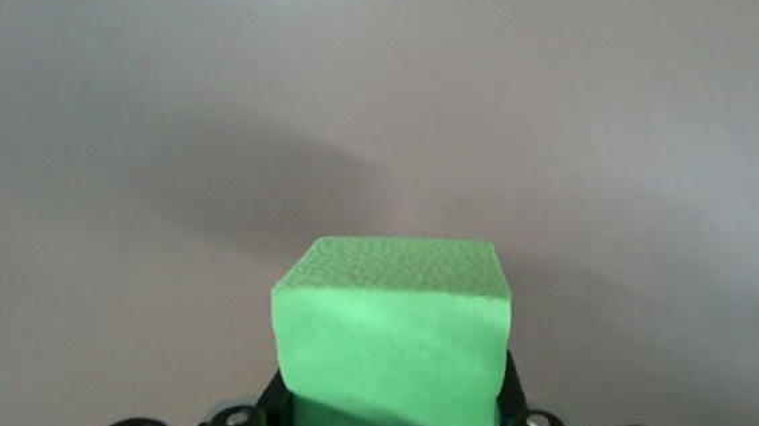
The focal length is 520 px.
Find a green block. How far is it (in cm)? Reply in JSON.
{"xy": [392, 325], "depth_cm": 12.5}
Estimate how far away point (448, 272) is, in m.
0.141
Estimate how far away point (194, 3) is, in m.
0.283
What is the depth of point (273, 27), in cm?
28.4
